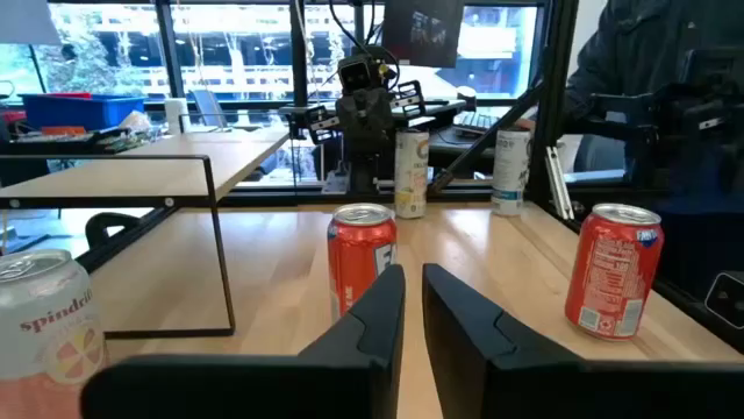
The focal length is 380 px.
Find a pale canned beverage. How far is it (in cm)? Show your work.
Position in the image: (412, 140)
Endpoints: (409, 218), (413, 130)
Size in the image = √((413 − 409)² + (218 − 130)²) = 88 px
True size ≈ 15.5 cm
Distance from the camera = focal length × true size / size in the image = 380 × 15.5 / 88 = 66.9 cm
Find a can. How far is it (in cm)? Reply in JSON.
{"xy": [621, 239], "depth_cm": 32.4}
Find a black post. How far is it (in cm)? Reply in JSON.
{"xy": [177, 76], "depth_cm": 311.8}
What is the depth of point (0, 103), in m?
2.175
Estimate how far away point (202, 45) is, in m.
3.081
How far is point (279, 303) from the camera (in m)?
0.425
